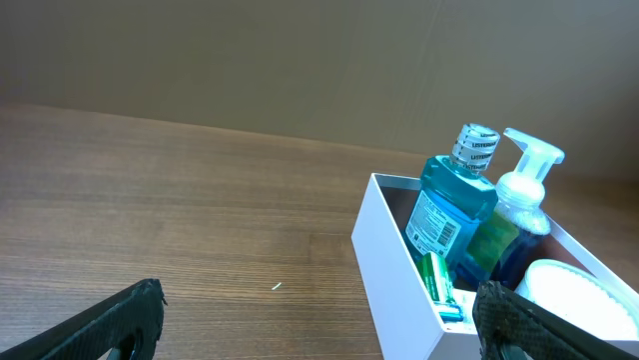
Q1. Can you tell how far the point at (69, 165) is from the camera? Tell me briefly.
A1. Along the camera's viewing axis, the point at (69, 165) is 41.1 centimeters out.

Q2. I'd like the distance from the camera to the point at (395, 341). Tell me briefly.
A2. The depth of the point at (395, 341) is 25.0 centimeters.

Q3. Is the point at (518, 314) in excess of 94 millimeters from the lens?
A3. no

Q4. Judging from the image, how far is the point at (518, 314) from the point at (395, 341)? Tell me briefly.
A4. Straight-line distance, the point at (518, 314) to the point at (395, 341): 19.9 centimeters.

